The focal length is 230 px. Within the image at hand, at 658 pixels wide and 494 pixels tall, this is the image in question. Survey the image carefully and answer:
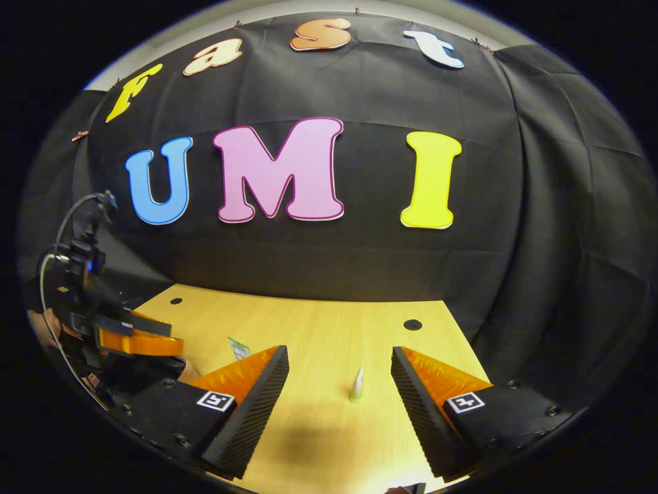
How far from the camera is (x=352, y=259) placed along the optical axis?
61.5cm

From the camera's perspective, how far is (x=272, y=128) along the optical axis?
0.481 meters

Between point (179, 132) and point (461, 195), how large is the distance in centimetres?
87.8

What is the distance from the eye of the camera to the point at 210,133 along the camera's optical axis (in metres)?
0.487

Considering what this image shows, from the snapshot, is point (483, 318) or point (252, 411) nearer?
point (252, 411)

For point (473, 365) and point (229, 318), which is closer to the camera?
point (473, 365)

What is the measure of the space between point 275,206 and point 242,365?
50.5 centimetres

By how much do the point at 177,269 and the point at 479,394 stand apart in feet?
3.070

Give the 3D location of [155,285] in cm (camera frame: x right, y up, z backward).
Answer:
(-80.8, -19.1, -77.0)

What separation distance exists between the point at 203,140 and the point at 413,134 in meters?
0.587

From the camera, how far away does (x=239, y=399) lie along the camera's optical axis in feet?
0.234

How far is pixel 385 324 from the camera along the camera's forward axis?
1.901ft

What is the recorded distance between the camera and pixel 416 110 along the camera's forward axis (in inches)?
17.37

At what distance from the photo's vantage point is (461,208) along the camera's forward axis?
0.530m

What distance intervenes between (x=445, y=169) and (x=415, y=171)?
88 mm

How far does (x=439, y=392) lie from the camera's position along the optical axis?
2.86 inches

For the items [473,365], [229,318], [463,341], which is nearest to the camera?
[473,365]

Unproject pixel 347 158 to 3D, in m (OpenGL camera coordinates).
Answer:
(0.045, 0.250, -0.507)

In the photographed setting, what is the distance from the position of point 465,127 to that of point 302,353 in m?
0.815

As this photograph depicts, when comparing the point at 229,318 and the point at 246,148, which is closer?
the point at 246,148

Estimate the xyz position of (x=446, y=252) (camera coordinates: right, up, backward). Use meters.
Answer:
(0.347, -0.018, -0.583)

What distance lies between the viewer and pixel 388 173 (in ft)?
1.684

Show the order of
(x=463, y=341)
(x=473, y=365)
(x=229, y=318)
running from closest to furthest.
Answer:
(x=473, y=365), (x=463, y=341), (x=229, y=318)
